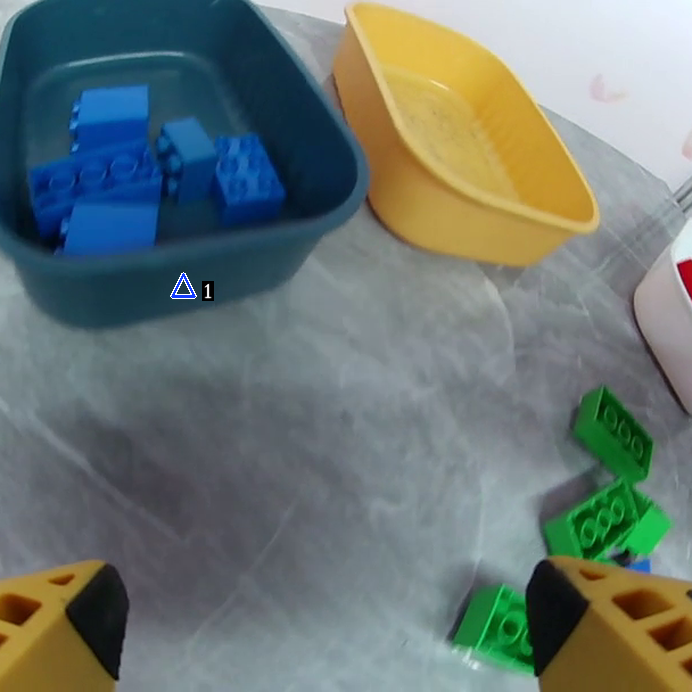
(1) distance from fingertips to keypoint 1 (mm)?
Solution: Around 121mm
